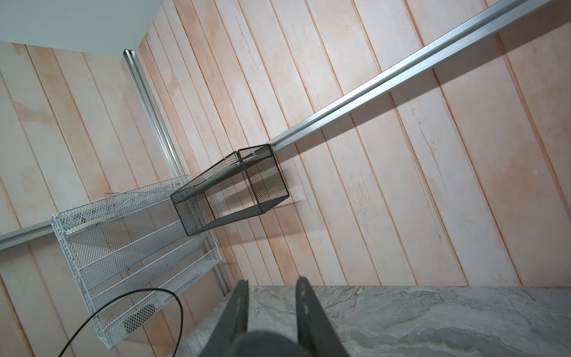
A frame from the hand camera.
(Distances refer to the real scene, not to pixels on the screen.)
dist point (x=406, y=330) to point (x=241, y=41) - 682 mm
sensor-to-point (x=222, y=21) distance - 549 mm
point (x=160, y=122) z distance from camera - 778 mm
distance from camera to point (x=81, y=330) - 496 mm
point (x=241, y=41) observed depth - 529 mm
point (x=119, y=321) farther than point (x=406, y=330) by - 141 mm
